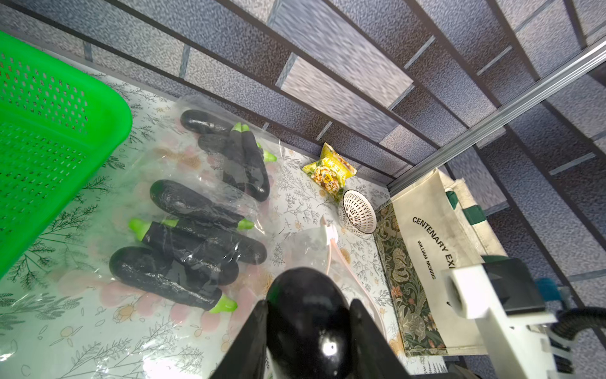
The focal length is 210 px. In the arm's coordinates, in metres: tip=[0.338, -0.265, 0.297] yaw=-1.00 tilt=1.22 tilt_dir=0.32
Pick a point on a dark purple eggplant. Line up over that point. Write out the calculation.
Dark purple eggplant: at (306, 312)
Where the gripper would land: (306, 308)
Gap right in the image ≈ -0.007 m
Gap up in the image ≈ -0.004 m
Image right, in the arm's axes = (cos(yaw), sin(yaw)) = (cos(-1.00), sin(-1.00)) = (0.540, -0.841)
Image up, in the arm's axes = (-sin(yaw), cos(yaw)) = (0.841, 0.540)
Move = gap right × image right + gap up × image up = -0.007 × (0.540, -0.841) + (-0.004) × (0.841, 0.540) = (-0.007, 0.004) m
New position = tip + move = (0.338, -0.265) + (-0.007, 0.004) = (0.331, -0.261) m
Length of the move = √((-0.007)² + 0.004²) = 0.008 m
Lined up already (within 0.02 m)? 0.008 < 0.02, so yes
